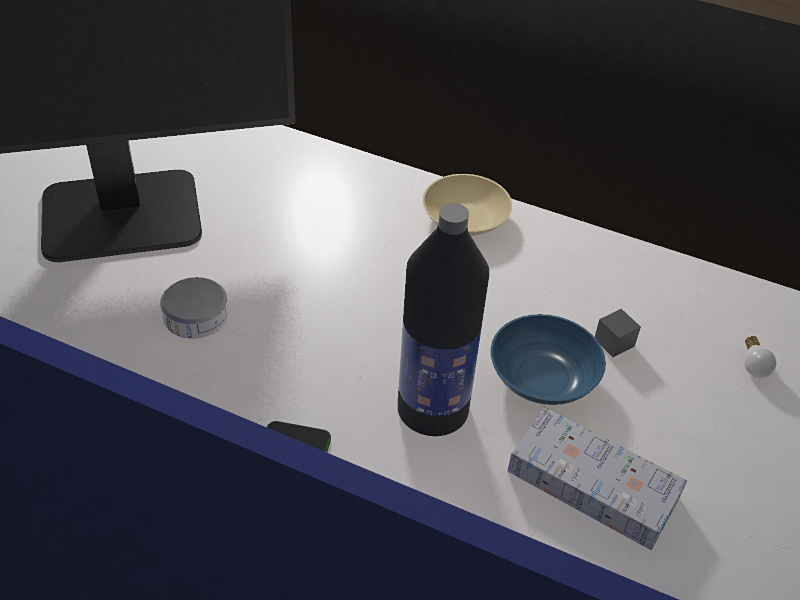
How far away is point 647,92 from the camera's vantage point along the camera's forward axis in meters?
1.66

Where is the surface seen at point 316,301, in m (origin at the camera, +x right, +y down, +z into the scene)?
(-0.112, 0.002, 1.313)

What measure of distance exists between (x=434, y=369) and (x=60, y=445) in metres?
0.46

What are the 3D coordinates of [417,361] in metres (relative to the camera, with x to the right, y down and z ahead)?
(0.019, 0.068, 1.081)

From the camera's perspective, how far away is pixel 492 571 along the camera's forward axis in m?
0.58

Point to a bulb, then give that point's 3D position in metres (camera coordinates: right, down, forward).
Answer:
(758,359), at (0.450, 0.075, 1.227)

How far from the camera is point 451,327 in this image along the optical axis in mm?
1029

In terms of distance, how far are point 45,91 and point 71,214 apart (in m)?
0.21

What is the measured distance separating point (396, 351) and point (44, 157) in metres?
0.66

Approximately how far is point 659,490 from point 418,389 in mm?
289

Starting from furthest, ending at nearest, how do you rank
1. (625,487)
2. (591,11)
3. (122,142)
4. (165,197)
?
(591,11) → (165,197) → (122,142) → (625,487)

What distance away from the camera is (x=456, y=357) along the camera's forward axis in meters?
1.07

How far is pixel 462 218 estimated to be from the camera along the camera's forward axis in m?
0.97

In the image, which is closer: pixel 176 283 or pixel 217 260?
pixel 176 283

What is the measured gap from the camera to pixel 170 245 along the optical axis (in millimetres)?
1367

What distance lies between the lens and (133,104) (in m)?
1.29

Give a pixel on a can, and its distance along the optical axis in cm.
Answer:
(194, 307), 124.7 cm

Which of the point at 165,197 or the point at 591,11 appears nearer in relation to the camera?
the point at 165,197

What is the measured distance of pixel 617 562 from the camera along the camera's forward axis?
1.06 metres
